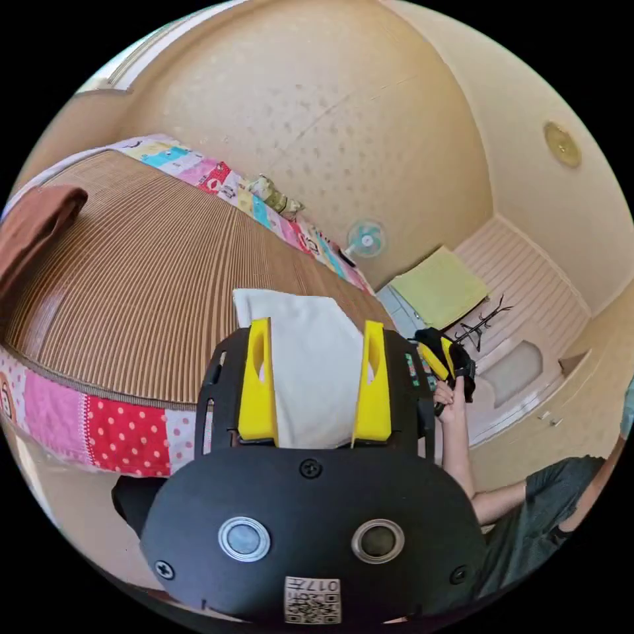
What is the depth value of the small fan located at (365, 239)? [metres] 1.87
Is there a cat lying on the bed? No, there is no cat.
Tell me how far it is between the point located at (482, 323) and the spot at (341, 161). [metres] 2.83
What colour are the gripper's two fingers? Yellow
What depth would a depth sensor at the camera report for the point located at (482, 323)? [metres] 2.17
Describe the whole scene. A fisheye view of a bedroom shows a bed covered with a ribbed brown mat edged in patchwork fabric. A gripper is in front, with a pale cloth between its jaws, and a person on the right is holding another black and yellow device. A fan and a wooden door are in the background.
